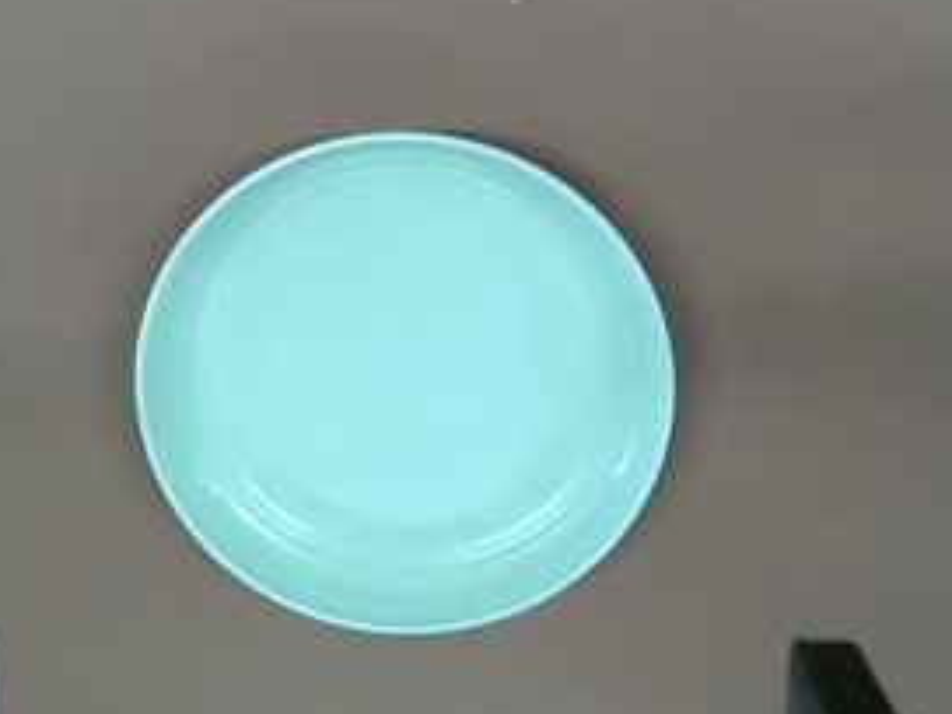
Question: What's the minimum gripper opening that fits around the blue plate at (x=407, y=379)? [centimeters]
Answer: Around 19.8 cm

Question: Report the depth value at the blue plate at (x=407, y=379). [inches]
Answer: Around 20.4 in

